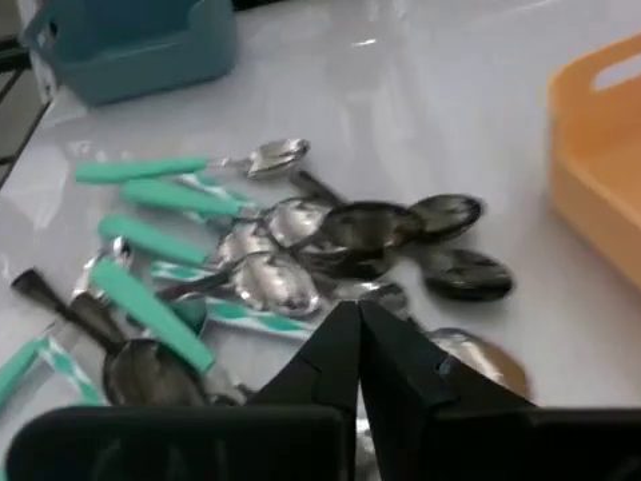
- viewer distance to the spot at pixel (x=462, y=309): 9.6in
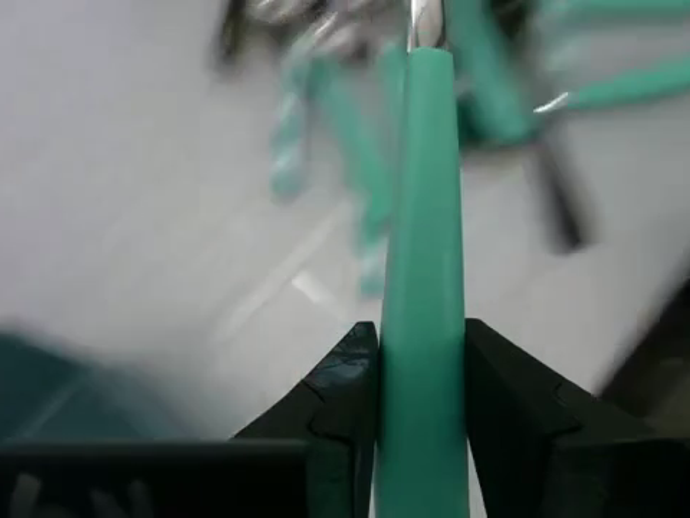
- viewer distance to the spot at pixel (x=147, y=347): 10.6in
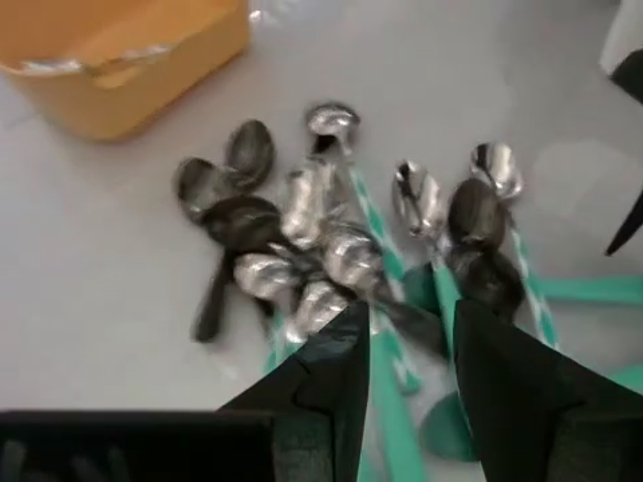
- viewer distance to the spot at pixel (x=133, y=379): 10.6in
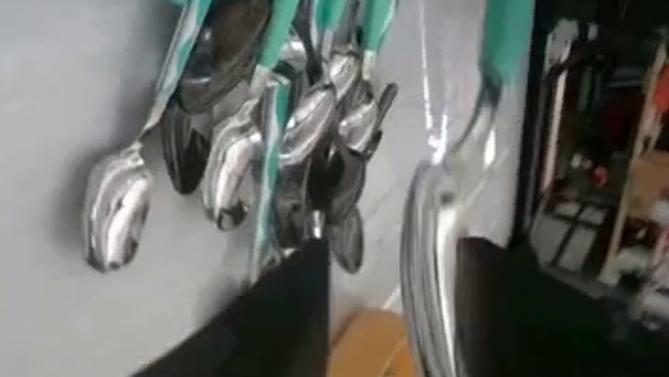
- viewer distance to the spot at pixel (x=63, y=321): 10.2in
